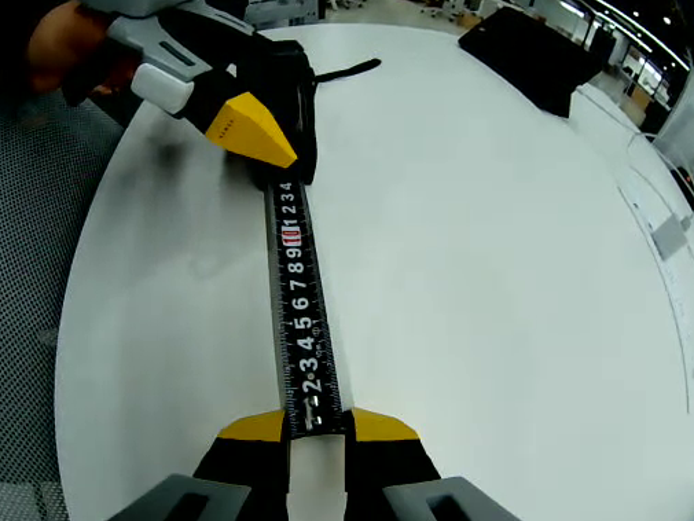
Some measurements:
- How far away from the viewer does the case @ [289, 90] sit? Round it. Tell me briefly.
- Close to 6 inches.
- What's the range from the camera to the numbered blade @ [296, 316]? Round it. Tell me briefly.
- 5 inches or so.
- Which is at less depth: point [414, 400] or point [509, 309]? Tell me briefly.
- point [414, 400]
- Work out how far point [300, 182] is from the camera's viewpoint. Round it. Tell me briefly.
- Roughly 7 inches from the viewpoint.
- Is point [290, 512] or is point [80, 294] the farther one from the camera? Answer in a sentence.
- I'd go with point [80, 294].
